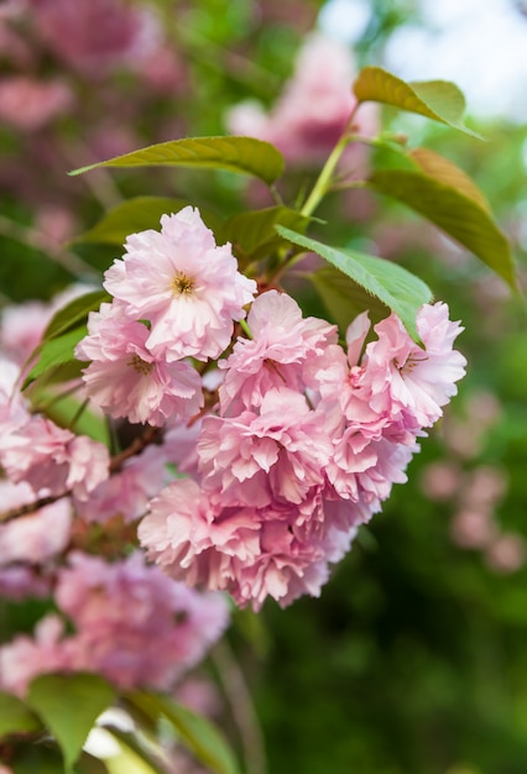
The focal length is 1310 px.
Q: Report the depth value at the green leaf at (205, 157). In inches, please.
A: 15.1 inches.
